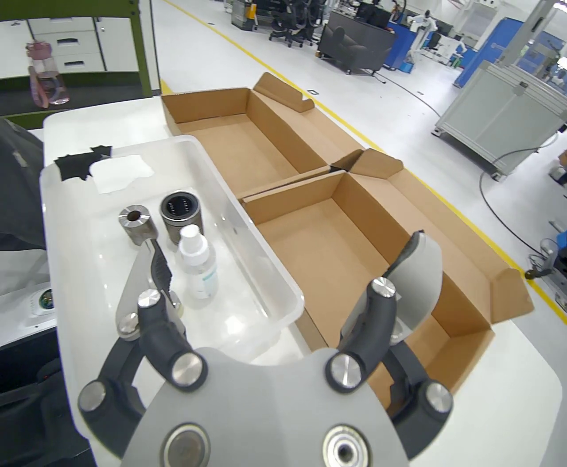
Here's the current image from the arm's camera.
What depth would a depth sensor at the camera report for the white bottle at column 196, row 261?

approx. 20.7 cm

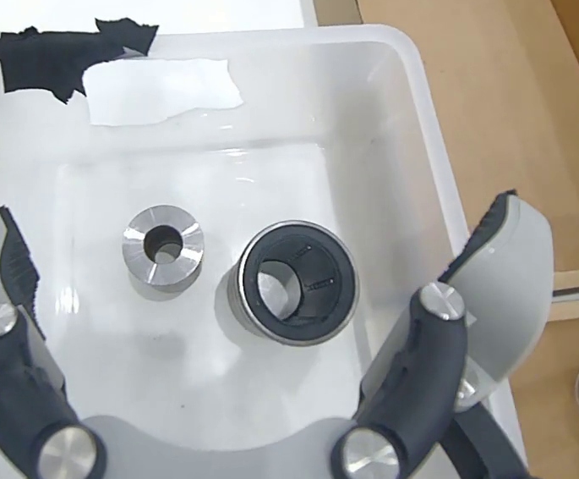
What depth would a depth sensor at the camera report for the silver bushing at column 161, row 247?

approx. 19.4 cm

